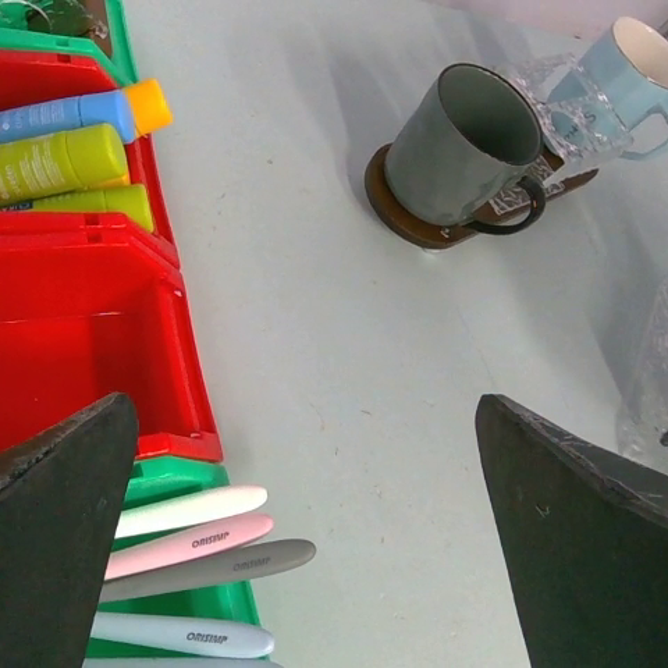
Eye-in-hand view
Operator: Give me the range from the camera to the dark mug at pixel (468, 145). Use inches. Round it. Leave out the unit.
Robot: 16
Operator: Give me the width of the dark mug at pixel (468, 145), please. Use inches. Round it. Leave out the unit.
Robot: 4
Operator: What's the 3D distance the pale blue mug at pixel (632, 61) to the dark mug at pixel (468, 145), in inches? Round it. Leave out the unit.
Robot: 8
